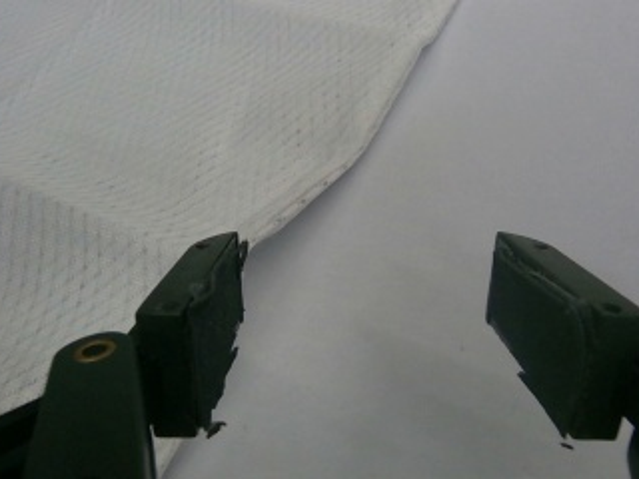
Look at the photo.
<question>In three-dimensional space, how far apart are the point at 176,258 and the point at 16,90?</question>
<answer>Approx. 5.9 inches</answer>
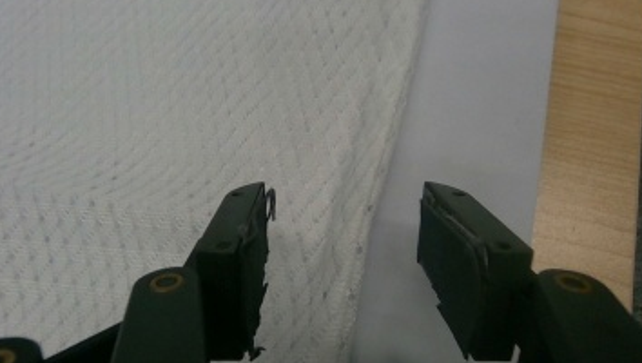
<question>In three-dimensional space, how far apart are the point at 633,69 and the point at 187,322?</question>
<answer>Approx. 7.4 inches</answer>
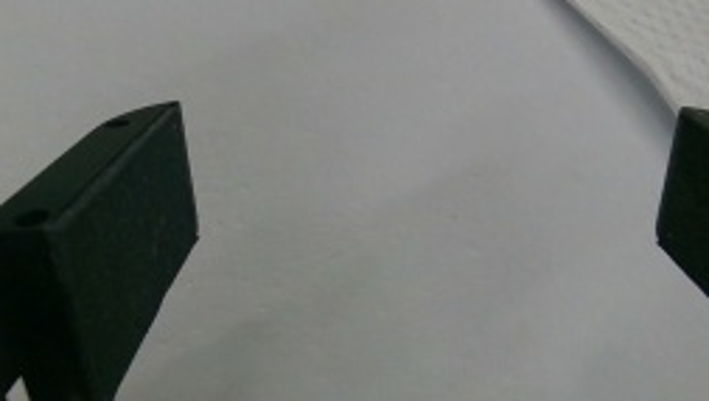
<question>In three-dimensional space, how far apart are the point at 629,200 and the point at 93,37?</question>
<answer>Approx. 6.4 inches</answer>
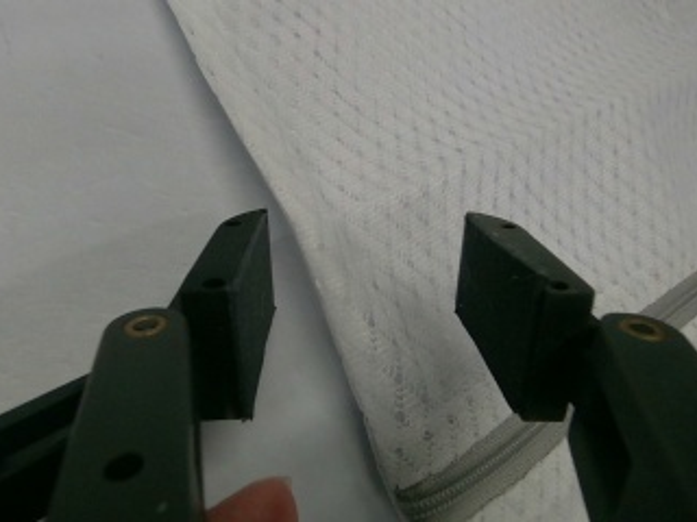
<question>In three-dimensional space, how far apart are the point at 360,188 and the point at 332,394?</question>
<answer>Approx. 2.2 inches</answer>
